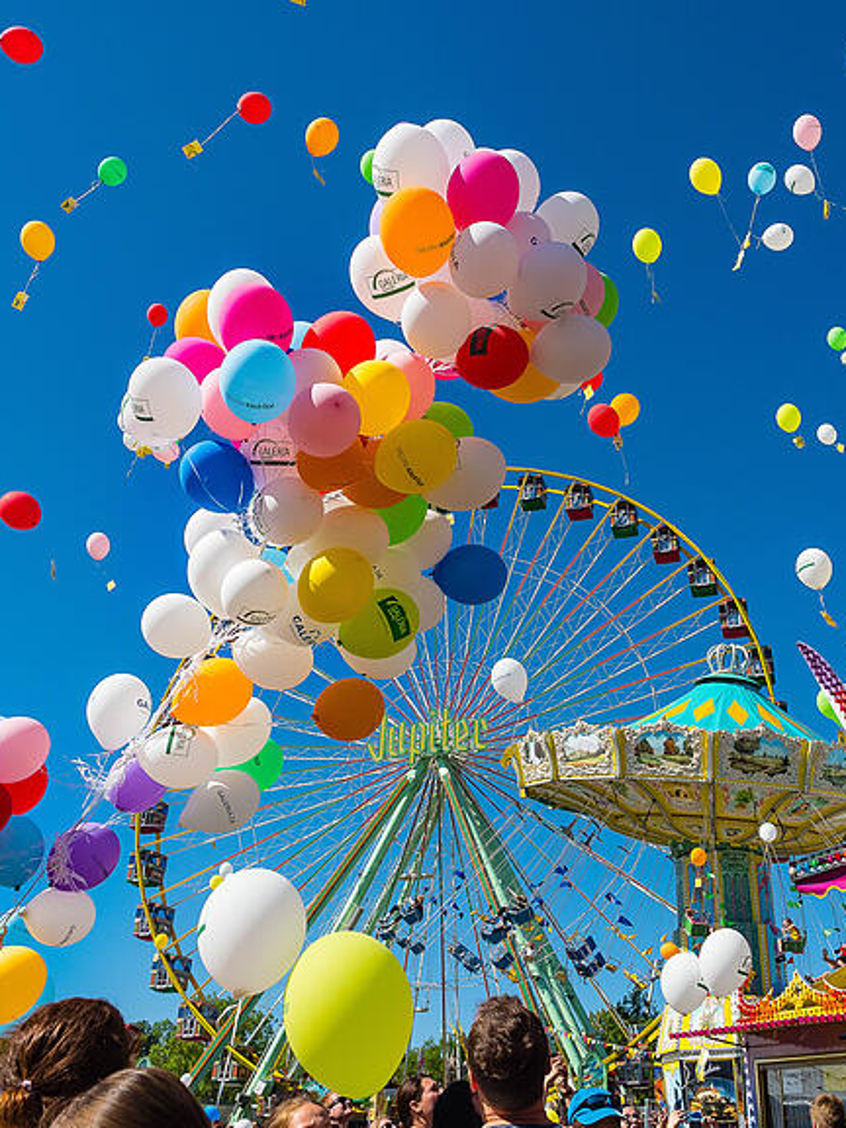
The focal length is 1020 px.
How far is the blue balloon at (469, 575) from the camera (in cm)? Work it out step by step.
Edge pixels: (431, 575), (507, 575)
True span ~ 37.1 cm
Span in the image = 507 - 431 = 76 px
Depth = focal length * true span / span in the image = 1020 * 37.1 / 76 = 497.9 cm
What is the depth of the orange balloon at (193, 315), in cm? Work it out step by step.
Edge pixels: (206, 288), (206, 340)
True span ~ 24.3 cm
Span in the image = 340 - 288 = 52 px
Depth = focal length * true span / span in the image = 1020 * 24.3 / 52 = 476.7 cm
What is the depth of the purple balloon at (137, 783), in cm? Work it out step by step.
Edge pixels: (113, 765), (154, 806)
True span ~ 26.8 cm
Span in the image = sqrt((154 - 113)**2 + (806 - 765)**2) = 58 px
Depth = focal length * true span / span in the image = 1020 * 26.8 / 58 = 471.3 cm
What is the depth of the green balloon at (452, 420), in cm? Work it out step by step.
Edge pixels: (431, 404), (474, 433)
True span ~ 24.5 cm
Span in the image = sqrt((474 - 431)**2 + (433 - 404)**2) = 52 px
Depth = focal length * true span / span in the image = 1020 * 24.5 / 52 = 480.6 cm
